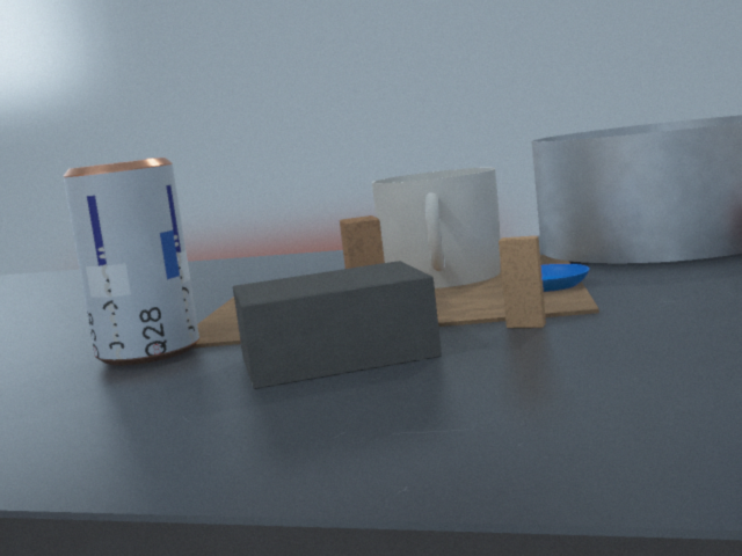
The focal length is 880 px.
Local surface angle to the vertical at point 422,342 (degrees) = 0 degrees
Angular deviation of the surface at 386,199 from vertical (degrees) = 0 degrees
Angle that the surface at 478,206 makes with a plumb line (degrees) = 1 degree
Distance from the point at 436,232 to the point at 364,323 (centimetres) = 18 cm
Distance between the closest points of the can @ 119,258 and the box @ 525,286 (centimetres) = 20 cm
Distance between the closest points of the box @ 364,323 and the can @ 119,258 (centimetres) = 4 cm
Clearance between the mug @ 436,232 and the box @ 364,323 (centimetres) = 9 cm
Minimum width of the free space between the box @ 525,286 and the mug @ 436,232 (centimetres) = 11 cm
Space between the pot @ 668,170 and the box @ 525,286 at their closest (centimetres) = 18 cm
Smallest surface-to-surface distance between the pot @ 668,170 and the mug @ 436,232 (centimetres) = 5 cm
